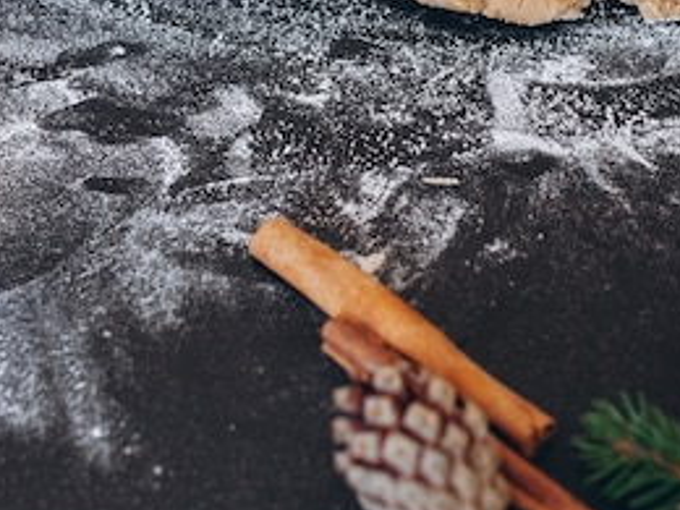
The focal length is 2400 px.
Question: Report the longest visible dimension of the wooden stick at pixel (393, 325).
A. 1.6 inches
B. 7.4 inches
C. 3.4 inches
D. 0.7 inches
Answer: C

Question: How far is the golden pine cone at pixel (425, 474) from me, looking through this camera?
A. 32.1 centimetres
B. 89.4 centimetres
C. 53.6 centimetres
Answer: C

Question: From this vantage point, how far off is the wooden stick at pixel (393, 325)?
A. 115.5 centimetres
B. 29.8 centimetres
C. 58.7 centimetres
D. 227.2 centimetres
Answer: C

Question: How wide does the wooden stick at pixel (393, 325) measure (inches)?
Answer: 0.4 inches

